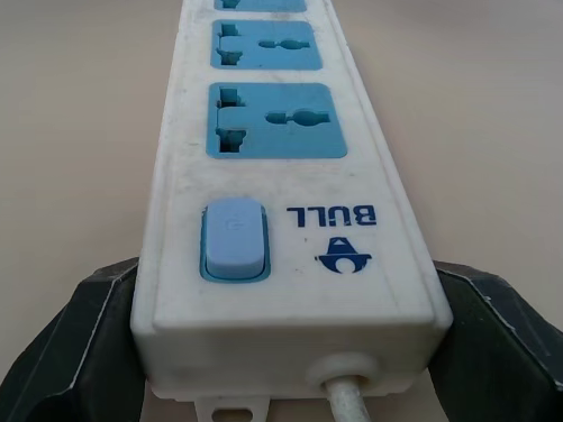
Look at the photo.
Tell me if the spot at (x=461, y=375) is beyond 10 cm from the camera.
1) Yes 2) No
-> 2
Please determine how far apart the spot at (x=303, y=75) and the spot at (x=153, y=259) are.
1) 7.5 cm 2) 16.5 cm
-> 1
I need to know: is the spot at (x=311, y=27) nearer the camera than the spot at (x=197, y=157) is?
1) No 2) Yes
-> 1
